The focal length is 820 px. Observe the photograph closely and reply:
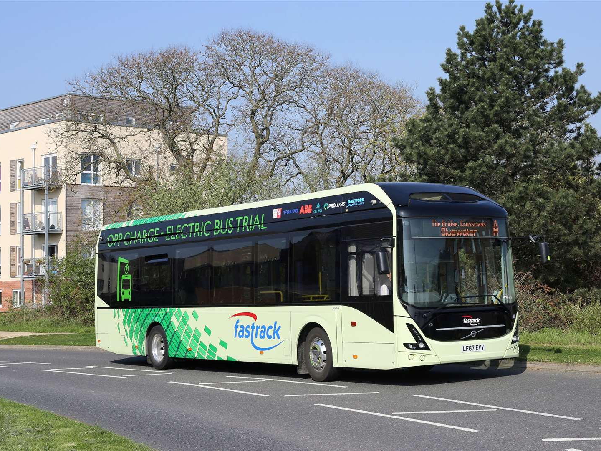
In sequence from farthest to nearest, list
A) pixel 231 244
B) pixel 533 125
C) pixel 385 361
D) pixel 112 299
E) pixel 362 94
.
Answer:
pixel 362 94, pixel 533 125, pixel 112 299, pixel 231 244, pixel 385 361

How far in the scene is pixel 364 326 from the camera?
13519 mm

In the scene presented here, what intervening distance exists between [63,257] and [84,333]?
321 inches

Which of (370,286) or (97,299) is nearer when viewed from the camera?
(370,286)

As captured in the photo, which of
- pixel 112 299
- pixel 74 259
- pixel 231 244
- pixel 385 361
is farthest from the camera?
pixel 74 259

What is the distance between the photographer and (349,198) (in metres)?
14.2

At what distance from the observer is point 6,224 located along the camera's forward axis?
60.7 meters

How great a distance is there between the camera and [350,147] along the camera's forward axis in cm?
4609

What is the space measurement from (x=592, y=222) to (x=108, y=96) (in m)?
26.7

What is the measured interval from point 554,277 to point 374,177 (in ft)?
25.2

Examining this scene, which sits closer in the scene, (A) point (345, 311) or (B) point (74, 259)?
(A) point (345, 311)

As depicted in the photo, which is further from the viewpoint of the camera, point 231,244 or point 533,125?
point 533,125

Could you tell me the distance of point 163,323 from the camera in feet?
61.8

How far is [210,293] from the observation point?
57.1ft

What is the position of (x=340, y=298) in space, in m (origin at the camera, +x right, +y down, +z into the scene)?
(0.69, 1.25, 14.08)

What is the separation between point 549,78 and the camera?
28.1 metres

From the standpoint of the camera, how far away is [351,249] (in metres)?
14.0

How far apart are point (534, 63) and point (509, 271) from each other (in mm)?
15561

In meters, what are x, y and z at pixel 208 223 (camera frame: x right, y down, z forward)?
(-1.97, -0.05, 17.74)

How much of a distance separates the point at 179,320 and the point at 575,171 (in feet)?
50.8

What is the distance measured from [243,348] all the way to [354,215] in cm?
404

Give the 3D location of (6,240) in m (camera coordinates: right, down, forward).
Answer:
(-21.48, 1.08, 60.61)

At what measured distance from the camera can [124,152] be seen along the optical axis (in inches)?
2192
